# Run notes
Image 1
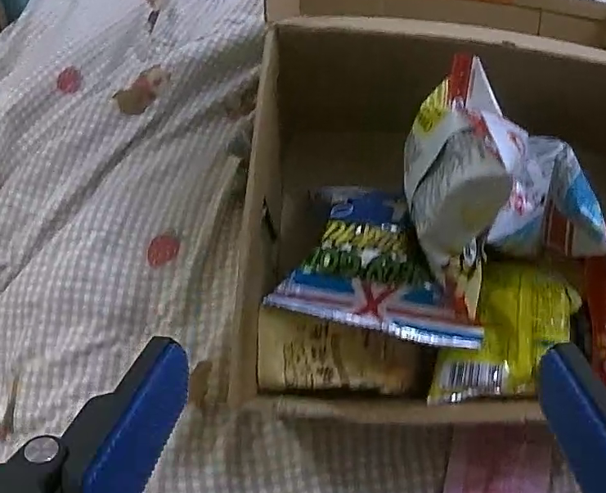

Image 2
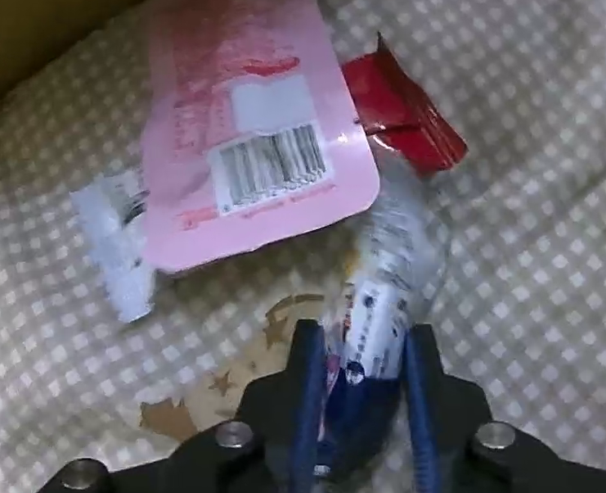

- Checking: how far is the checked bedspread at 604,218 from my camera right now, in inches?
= 4.9
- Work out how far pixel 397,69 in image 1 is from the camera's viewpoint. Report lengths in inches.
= 10.3
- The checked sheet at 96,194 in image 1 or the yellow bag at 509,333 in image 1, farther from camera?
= checked sheet
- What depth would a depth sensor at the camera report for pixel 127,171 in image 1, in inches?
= 14.1
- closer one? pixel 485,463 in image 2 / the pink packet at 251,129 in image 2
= pixel 485,463 in image 2
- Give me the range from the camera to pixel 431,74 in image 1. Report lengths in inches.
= 10.3
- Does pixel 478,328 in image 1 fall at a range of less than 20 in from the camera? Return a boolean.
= true
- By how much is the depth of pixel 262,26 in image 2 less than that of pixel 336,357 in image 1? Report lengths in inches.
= 4.5
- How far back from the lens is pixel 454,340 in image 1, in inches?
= 9.4
